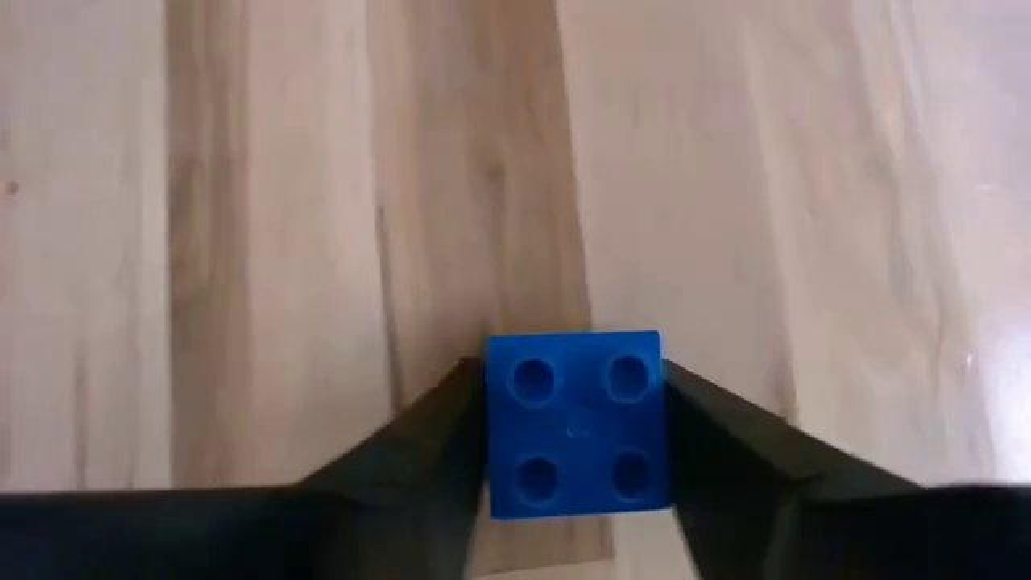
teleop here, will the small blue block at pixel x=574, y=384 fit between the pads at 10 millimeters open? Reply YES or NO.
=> NO
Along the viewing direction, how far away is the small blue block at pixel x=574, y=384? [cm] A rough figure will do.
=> 9 centimeters
